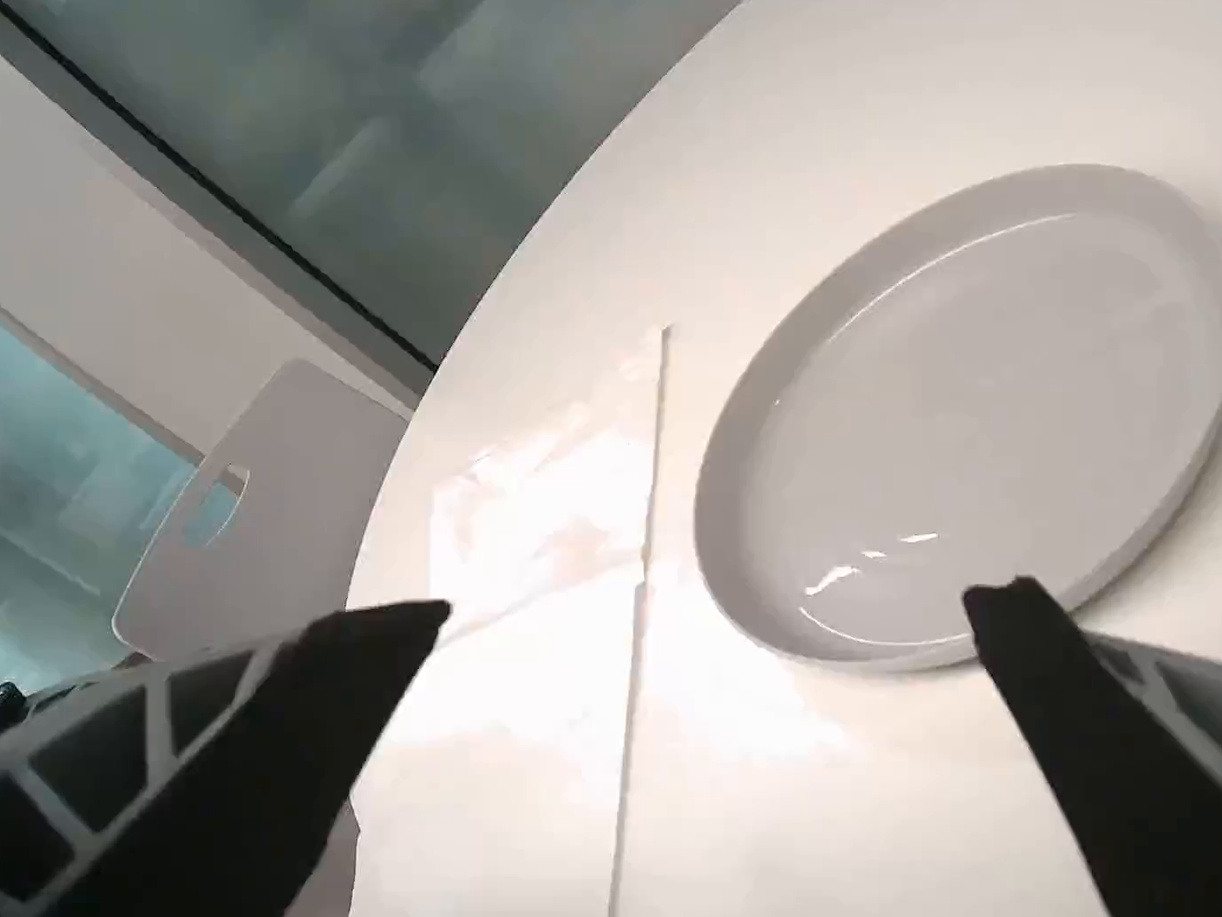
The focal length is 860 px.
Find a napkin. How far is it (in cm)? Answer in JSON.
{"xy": [534, 754], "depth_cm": 31.0}
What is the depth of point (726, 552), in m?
0.293
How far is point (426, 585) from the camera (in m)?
0.476
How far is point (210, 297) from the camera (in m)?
1.261
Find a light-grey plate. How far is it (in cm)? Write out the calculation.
Location: (976, 413)
Endpoints: (742, 630), (1206, 221)
Span in pixels = sqrt((1206 - 742)**2 + (630 - 221)**2) = 619 px
True span ~ 17.8 cm
Depth = focal length * true span / span in pixels = 860 * 17.8 / 619 = 24.7 cm
